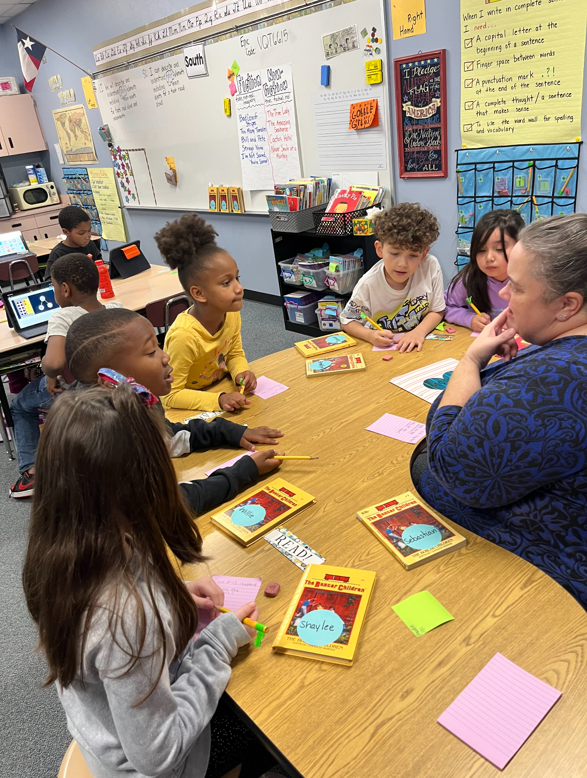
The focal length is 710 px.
If you measured the book basket at (339, 221) with a tape, what would you get along its longest side? Tell me briefly. Answer: Around 0.35 m long.
What's the z-distance of the book basket at (339, 221) from the camera? Tell me briefly. Answer: 3.63 m or so.
How long would a straight line from the student holding pencil at (205, 319) to the book basket at (339, 221) be? Tell me briefly. Answer: They're about 1.52 m apart.
